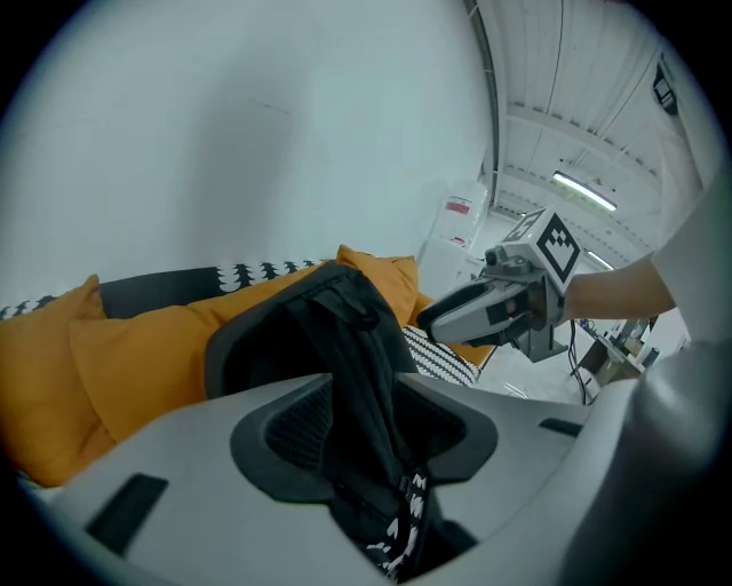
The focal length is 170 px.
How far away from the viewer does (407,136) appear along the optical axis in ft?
2.068

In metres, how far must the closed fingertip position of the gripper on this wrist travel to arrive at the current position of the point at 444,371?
0.739

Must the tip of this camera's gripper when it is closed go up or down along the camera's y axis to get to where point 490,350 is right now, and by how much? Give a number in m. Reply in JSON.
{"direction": "down", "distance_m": 0.261}

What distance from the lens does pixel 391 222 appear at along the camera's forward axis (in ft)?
2.835

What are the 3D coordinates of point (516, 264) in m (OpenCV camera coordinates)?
(0.157, -0.028, 0.145)

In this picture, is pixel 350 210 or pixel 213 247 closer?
pixel 213 247

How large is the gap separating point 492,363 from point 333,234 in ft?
6.821

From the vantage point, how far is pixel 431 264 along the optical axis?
52.23 inches

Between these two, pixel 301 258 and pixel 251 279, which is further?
pixel 301 258

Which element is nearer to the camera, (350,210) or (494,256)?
(494,256)

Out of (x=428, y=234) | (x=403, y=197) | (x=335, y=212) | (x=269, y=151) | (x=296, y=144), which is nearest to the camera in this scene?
(x=269, y=151)

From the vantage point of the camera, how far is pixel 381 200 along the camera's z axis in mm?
722

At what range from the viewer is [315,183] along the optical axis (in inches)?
17.88

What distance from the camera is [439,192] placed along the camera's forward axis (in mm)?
1177

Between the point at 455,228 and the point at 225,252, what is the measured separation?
141.1cm

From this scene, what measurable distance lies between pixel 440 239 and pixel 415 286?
2.225 feet

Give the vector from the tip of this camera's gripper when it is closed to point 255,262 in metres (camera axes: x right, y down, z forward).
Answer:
(-0.305, -0.132, 0.312)

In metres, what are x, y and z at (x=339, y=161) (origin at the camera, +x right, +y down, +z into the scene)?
(-0.082, -0.414, 0.473)

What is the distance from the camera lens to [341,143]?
0.440 metres

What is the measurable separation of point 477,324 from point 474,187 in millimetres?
1445

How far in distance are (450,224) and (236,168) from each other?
136.5 cm

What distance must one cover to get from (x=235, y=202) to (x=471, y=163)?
2.299m

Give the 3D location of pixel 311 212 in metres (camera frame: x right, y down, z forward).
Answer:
(-0.164, -0.246, 0.495)

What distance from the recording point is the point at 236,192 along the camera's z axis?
0.311 m

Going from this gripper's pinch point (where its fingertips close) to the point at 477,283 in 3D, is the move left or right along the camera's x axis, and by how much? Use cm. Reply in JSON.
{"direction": "right", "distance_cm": 13.7}

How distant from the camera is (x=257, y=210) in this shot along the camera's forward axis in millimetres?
371

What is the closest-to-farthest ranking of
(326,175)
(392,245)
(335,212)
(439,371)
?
(326,175) → (335,212) → (439,371) → (392,245)
